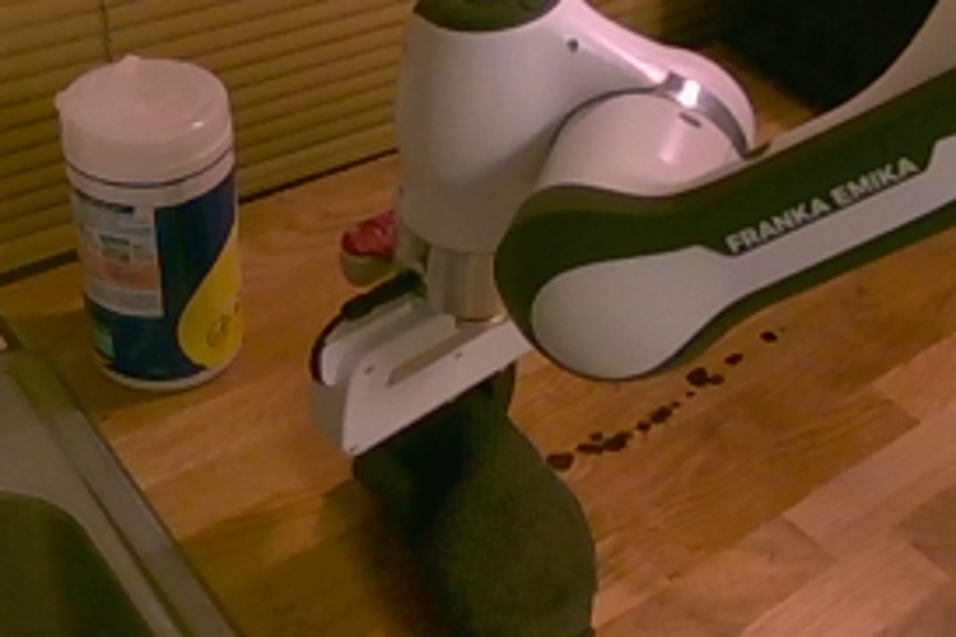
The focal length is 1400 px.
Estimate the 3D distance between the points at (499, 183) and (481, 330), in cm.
13.1
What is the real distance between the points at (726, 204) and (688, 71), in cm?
12.4
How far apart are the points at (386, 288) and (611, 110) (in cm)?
16.1
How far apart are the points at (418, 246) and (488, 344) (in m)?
0.096
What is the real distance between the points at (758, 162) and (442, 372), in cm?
27.5
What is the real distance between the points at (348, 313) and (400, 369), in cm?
5.4
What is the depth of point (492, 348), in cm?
79.2
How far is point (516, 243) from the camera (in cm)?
60.7
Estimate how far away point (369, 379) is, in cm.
72.7
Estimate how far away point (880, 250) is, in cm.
56.5
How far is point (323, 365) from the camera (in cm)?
72.1
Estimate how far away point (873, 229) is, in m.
0.559
